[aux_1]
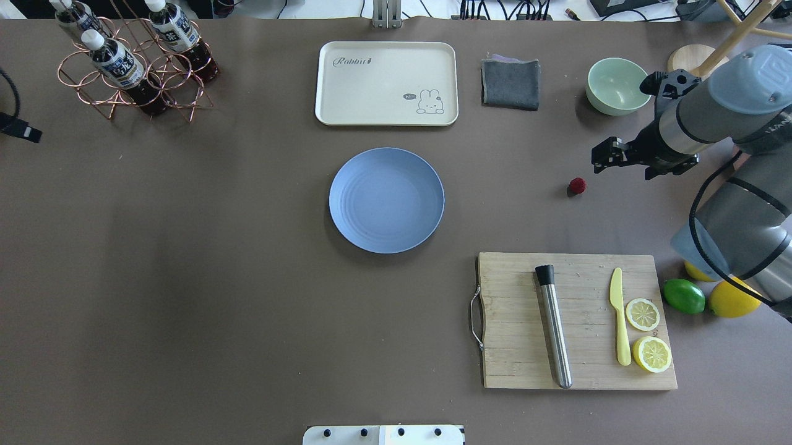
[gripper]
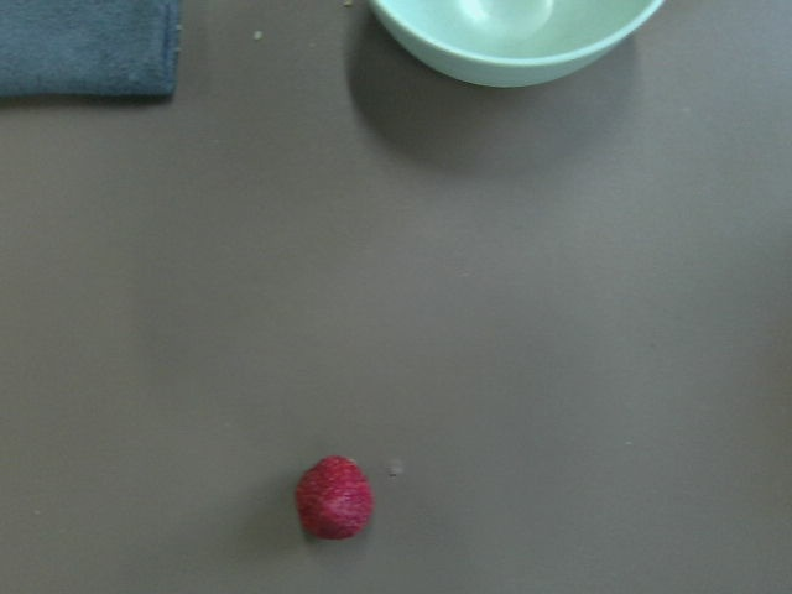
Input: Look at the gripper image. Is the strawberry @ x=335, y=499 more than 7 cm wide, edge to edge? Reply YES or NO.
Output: NO
